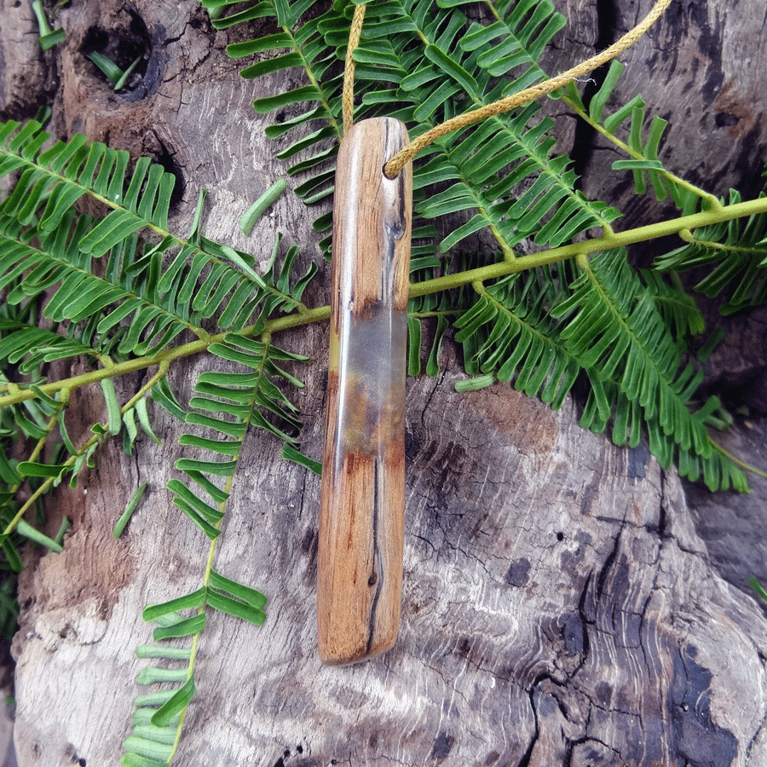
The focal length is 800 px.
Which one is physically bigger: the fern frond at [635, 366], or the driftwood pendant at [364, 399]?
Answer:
the driftwood pendant
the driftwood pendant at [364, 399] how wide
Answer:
0.008 m
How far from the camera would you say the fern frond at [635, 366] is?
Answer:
0.104 m
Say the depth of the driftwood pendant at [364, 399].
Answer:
0.089 m
